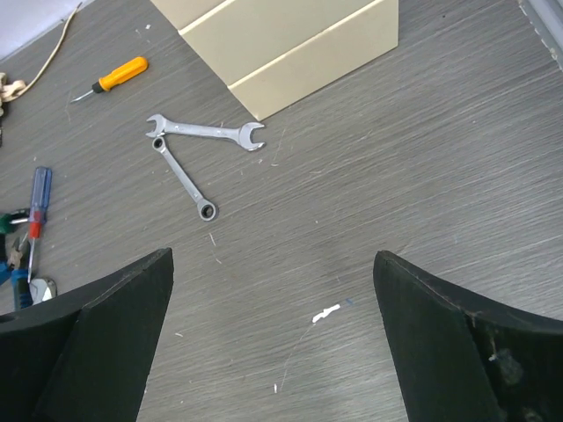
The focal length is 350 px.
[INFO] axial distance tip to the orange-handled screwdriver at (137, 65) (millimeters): 372
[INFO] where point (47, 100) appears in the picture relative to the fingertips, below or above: above
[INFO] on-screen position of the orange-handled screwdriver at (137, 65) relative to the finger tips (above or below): above
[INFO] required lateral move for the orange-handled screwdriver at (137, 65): left
